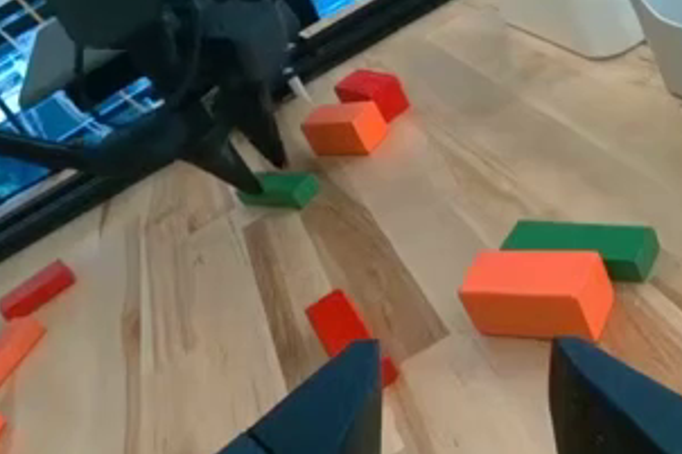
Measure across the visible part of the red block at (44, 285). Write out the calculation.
Physical size ≈ 6.2 cm
Edge pixels: (3, 315), (67, 269)
Size in pixels = √((67 - 3)² + (315 - 269)²) = 79 px
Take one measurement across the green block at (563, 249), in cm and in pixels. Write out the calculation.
Physical size ≈ 7.6 cm
Edge pixels: (502, 246), (655, 254)
Size in pixels = √((655 - 502)² + (254 - 246)²) = 153 px
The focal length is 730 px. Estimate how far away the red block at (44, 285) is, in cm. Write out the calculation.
Distance from the camera = focal length · physical size / size in pixels = 730 · 6.2 / 79 = 57.3 cm
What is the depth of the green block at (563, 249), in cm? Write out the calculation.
Distance from the camera = focal length · physical size / size in pixels = 730 · 7.6 / 153 = 36.3 cm
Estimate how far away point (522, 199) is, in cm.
43.0
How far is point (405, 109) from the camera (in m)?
0.59
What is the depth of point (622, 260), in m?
0.33
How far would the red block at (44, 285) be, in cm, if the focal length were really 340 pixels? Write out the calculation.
Distance from the camera = focal length · physical size / size in pixels = 340 · 6.2 / 79 = 26.7 cm
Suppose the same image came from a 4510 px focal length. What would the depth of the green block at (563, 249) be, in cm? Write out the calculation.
Distance from the camera = focal length · physical size / size in pixels = 4510 · 7.6 / 153 = 224.0 cm
